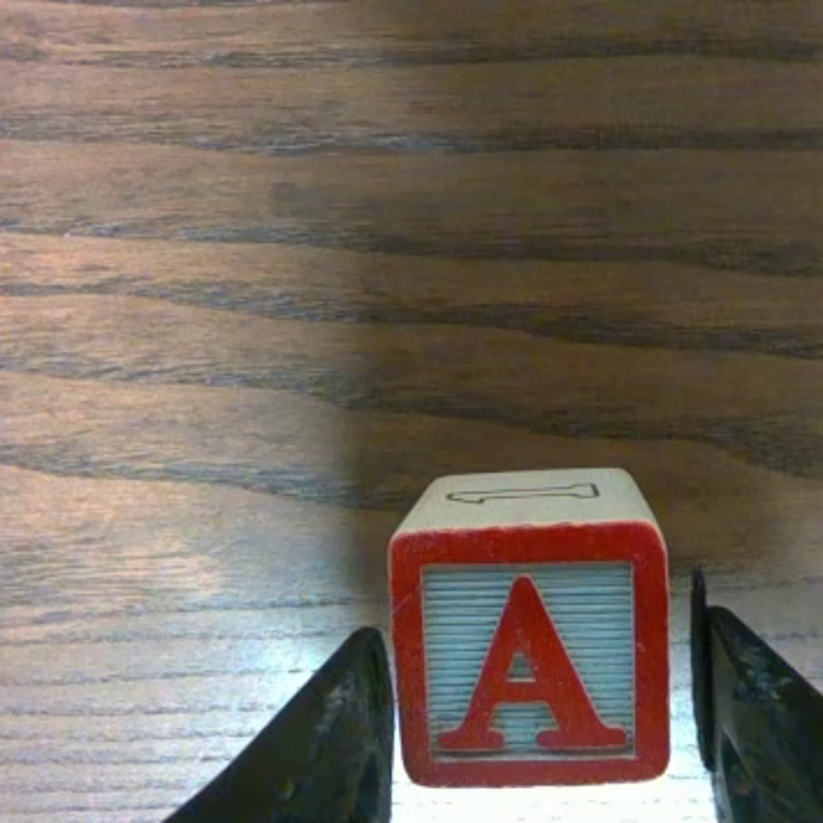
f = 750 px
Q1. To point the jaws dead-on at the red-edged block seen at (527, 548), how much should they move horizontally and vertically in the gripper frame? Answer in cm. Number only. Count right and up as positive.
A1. 0.1, 2.5

